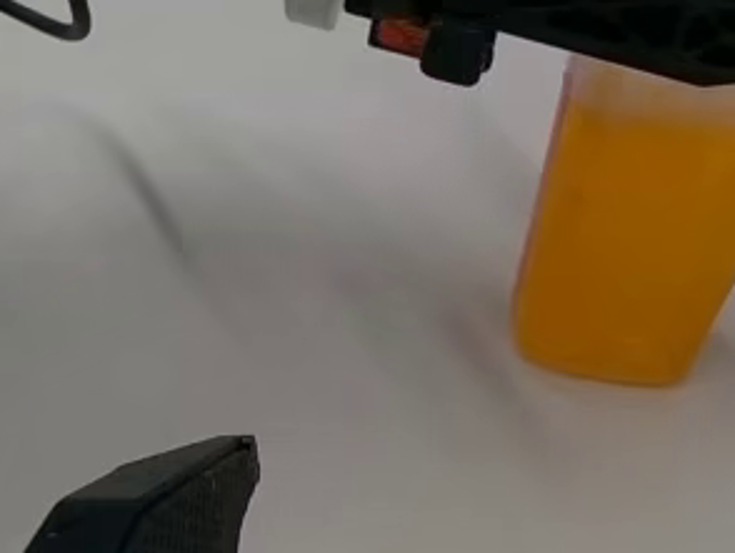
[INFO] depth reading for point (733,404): 268 mm
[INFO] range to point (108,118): 347 mm
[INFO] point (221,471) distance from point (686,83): 154 mm
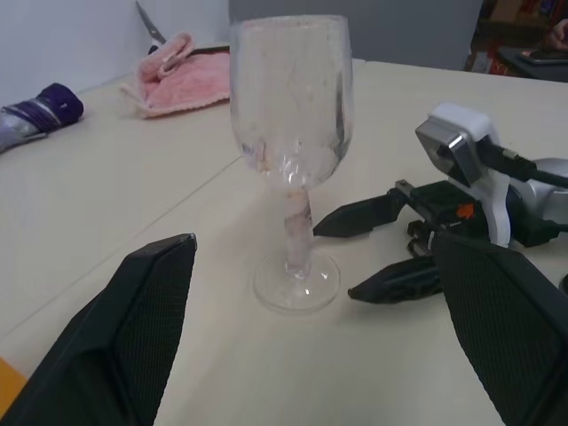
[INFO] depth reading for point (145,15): 644 mm
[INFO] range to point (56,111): 469 mm
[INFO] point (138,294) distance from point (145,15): 735 mm
